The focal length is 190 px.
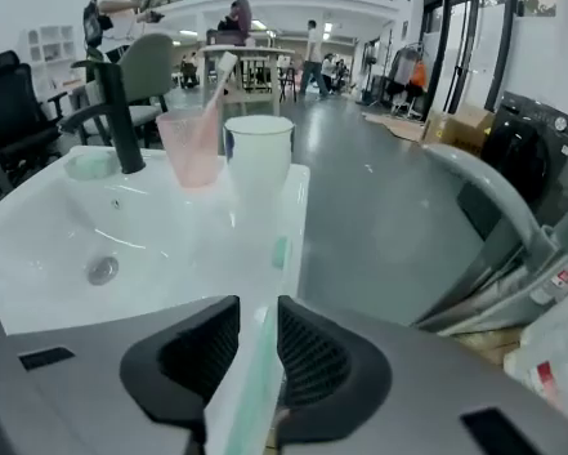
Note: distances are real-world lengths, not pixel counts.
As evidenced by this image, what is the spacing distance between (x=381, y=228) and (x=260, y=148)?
1.003 meters

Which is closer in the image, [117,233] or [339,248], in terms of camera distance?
[117,233]

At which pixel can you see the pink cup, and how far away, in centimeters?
(191,146), 21.9 centimeters

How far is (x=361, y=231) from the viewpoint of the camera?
3.258ft

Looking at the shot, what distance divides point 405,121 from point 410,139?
1225 millimetres

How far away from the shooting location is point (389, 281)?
2.625 ft

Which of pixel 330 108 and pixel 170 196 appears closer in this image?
pixel 170 196

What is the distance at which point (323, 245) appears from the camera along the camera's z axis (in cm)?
90.4

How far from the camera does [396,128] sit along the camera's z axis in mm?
2549

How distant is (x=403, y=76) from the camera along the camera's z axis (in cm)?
305.4

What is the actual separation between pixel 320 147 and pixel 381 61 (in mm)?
4112

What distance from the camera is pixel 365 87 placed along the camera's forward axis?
4.216 meters

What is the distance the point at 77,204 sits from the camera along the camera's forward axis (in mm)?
264

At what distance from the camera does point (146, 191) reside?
0.265 meters

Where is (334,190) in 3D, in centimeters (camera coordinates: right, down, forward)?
(32.3, -23.3, 122.3)

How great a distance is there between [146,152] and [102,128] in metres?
0.624

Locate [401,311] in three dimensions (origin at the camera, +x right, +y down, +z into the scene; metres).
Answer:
(0.464, 0.336, 0.711)

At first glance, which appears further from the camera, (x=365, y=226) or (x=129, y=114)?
(x=365, y=226)
